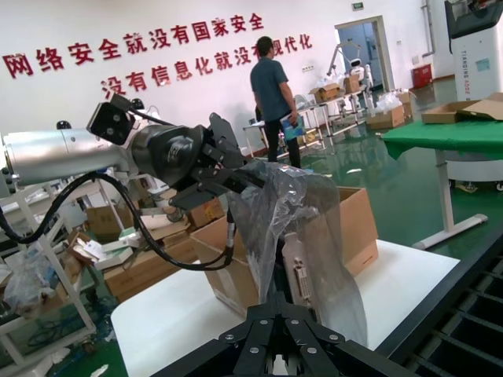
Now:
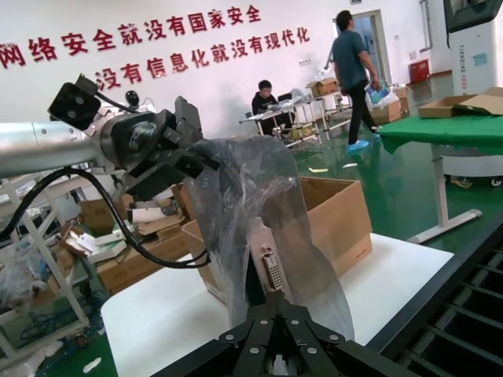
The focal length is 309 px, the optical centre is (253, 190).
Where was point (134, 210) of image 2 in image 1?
[141, 217]
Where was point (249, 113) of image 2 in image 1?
[253, 119]
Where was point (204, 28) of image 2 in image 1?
[208, 36]
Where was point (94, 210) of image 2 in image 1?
[100, 217]
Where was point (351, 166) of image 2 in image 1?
[355, 172]
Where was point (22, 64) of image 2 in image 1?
[30, 73]
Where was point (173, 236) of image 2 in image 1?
[178, 243]
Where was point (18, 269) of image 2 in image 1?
[27, 276]
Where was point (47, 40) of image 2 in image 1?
[54, 50]
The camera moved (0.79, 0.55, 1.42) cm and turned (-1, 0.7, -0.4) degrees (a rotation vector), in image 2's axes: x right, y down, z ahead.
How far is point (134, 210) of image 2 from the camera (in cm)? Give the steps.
Same point in image 1: (141, 217)
Lens distortion: small
Corrected for the turn = (141, 217) rotated by (1, -0.7, 0.4) degrees = (137, 211)
Parallax in x = 137 - 134 = 3 px, too small to triangulate
Depth ≈ 213.0 cm
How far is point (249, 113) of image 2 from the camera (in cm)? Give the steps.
Same point in image 1: (253, 119)
Lens distortion: small
Corrected for the turn = (253, 119) rotated by (1, -0.7, 0.4) degrees = (250, 113)
Parallax in x = 250 - 249 = 1 px, too small to triangulate
Depth ≈ 523.1 cm
